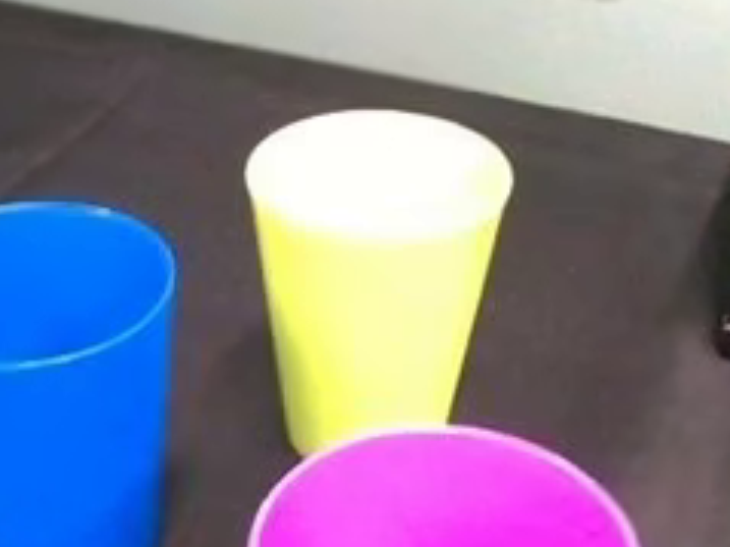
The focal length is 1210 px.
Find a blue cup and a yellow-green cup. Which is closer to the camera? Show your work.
Blue cup: at (22, 319), depth ≈ 29.1 cm
Yellow-green cup: at (377, 203), depth ≈ 32.4 cm
Compare the depths: 29.1 < 32.4
Closer: blue cup
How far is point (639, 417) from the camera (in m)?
0.354
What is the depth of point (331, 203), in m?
0.322
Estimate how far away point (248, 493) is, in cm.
32.5
